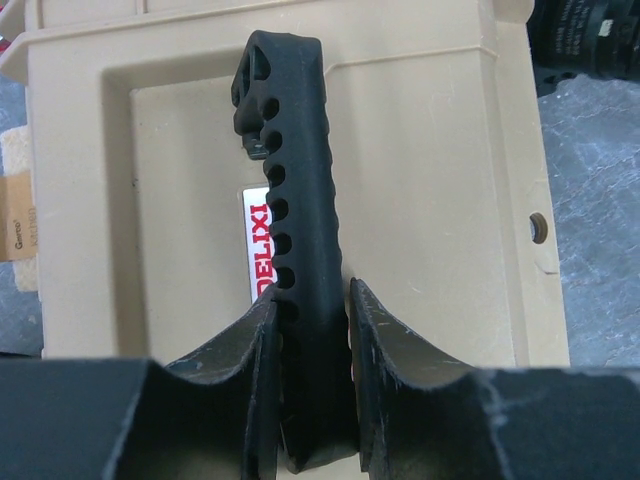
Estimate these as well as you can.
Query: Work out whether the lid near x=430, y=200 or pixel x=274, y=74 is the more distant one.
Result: The lid near x=430, y=200.
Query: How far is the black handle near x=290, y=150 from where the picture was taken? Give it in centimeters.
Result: 13.2 centimeters.
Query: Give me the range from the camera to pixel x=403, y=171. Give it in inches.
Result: 6.2 inches.
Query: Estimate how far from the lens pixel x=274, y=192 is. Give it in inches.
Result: 5.2 inches.
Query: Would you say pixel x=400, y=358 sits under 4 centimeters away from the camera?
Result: No.
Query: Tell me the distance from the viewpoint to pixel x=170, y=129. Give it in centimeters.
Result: 17.4 centimeters.
